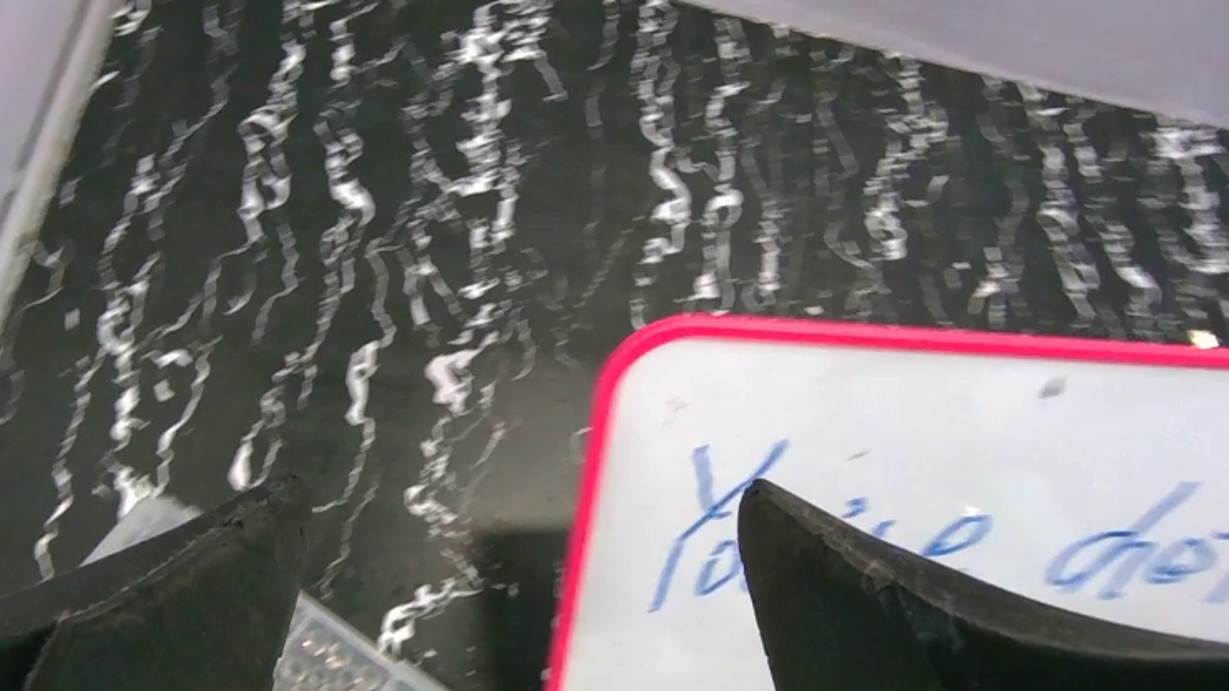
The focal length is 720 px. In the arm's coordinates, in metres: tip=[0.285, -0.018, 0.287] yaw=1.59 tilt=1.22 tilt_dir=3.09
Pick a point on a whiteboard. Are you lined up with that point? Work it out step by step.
Whiteboard: at (905, 416)
Spot straight below the gripper: (439, 593)
Offset right in the picture ~ 0.127 m
Offset up in the picture ~ 0.038 m
Picture right, in the arm's axes = (cos(yaw), sin(yaw)) = (cos(1.59), sin(1.59)) = (-0.019, 1.000)
Picture up, in the arm's axes = (-sin(yaw), cos(yaw)) = (-1.000, -0.019)
Move = offset right * picture right + offset up * picture up = 0.127 * (-0.019, 1.000) + 0.038 * (-1.000, -0.019) = (-0.040, 0.126) m
Target = tip + move = (0.285, -0.018) + (-0.040, 0.126) = (0.245, 0.108) m
Distance to move = sqrt((-0.040)**2 + 0.126**2) = 0.132 m
Lined up (within 0.02 m)? 0.132 >= 0.02, so no
